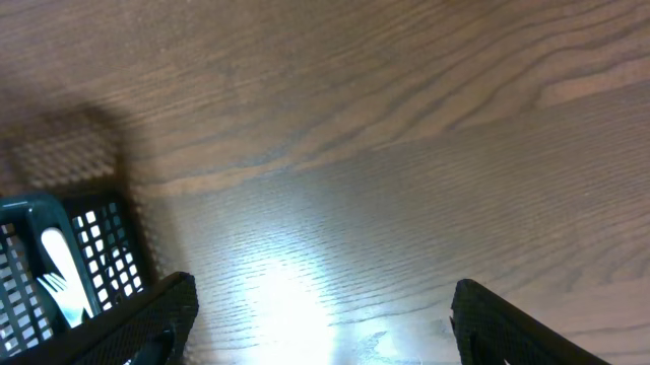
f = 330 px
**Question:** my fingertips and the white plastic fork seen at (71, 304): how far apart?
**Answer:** 353 millimetres.

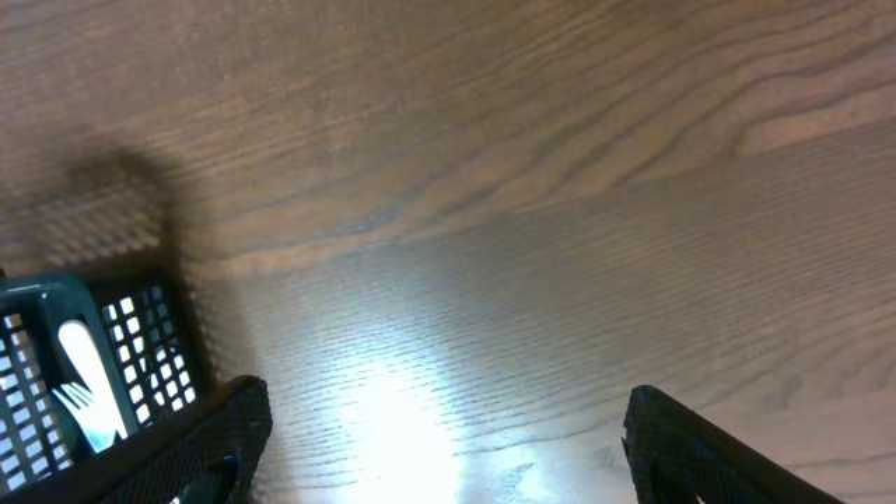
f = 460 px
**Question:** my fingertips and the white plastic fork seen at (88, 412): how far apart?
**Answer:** 356 millimetres.

